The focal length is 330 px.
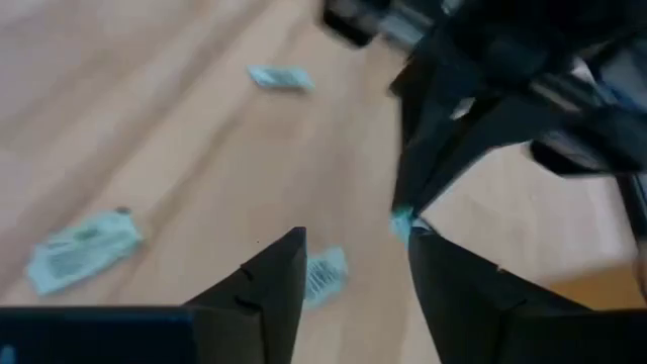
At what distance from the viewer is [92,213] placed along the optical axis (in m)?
0.204

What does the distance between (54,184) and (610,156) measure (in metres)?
0.316

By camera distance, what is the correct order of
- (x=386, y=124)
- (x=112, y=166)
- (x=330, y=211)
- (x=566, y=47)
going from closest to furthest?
(x=566, y=47) < (x=112, y=166) < (x=330, y=211) < (x=386, y=124)

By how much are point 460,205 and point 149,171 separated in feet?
0.913

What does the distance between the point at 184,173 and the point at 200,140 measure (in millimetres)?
33

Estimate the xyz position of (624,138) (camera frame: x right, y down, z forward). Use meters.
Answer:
(0.138, -0.021, 0.150)

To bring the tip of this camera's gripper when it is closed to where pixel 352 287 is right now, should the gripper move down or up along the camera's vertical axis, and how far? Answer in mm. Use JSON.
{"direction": "down", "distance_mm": 58}

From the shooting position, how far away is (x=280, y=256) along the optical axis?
0.081m

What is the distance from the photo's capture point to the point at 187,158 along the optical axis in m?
0.245

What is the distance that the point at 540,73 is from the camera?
15.3 cm

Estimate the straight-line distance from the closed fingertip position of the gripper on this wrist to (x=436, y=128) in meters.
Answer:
0.078

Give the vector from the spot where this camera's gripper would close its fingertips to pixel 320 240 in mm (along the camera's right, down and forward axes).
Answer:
(-13, 25, 143)

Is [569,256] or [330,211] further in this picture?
[569,256]

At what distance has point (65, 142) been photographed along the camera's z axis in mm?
219

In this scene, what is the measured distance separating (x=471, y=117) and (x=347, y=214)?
13.8cm

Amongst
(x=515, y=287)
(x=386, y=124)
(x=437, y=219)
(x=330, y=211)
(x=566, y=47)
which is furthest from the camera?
(x=386, y=124)

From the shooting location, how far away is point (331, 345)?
0.217 m

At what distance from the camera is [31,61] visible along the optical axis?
0.239 metres

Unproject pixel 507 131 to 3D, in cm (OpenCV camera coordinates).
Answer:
(8.7, -2.5, 15.5)

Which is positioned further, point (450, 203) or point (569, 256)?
point (569, 256)

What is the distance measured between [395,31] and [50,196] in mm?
225

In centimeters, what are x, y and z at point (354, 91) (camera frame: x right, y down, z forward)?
(3.2, -9.9, 35.3)

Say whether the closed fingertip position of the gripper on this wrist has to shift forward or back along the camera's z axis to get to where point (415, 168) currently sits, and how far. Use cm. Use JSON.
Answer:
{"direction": "forward", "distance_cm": 5.0}

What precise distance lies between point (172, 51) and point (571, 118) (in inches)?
11.86

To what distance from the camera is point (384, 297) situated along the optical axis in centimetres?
24.8

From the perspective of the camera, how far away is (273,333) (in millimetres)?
66
